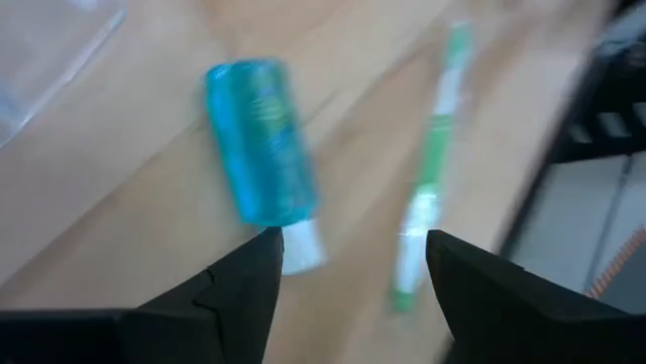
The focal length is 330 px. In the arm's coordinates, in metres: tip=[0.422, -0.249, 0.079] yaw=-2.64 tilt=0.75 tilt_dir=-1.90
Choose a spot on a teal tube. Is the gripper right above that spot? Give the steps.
Teal tube: at (260, 142)
Spot straight below the gripper: (303, 239)
Error right in the image ≈ -0.021 m
Error up in the image ≈ 0.039 m
Image right, in the arm's axes = (cos(yaw), sin(yaw)) = (cos(-2.64), sin(-2.64)) = (-0.877, -0.481)
Image up, in the arm's axes = (-sin(yaw), cos(yaw)) = (0.481, -0.877)
Move = error right · image right + error up · image up = -0.021 · (-0.877, -0.481) + 0.039 · (0.481, -0.877) = (0.037, -0.024) m
Target = tip + move = (0.422, -0.249) + (0.037, -0.024) = (0.459, -0.273) m
Length of the move = √(0.037² + (-0.024)²) = 0.044 m
Lined up (within 0.02 m)? 0.044 ≥ 0.02, so no
